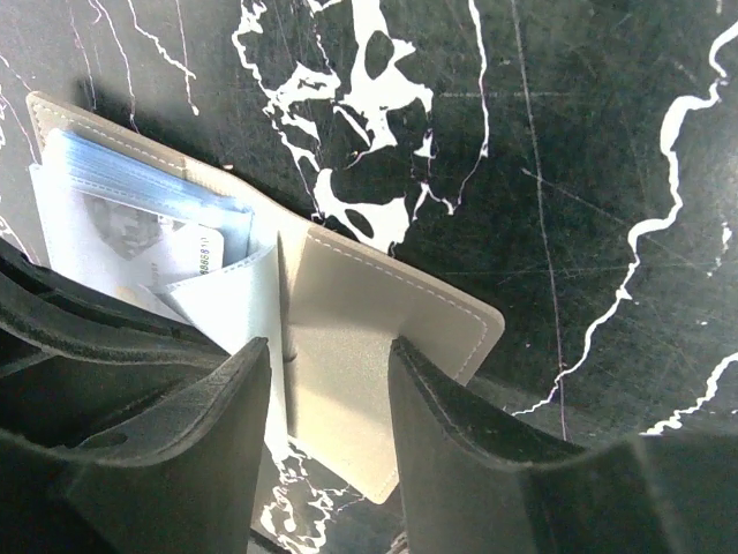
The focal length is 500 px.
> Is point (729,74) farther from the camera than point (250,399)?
no
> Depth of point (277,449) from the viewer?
Close to 22.5 centimetres.
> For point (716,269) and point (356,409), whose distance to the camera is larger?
Looks like point (356,409).
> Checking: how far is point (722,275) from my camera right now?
That's 10.4 centimetres.
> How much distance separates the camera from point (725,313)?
10.8 centimetres or so.
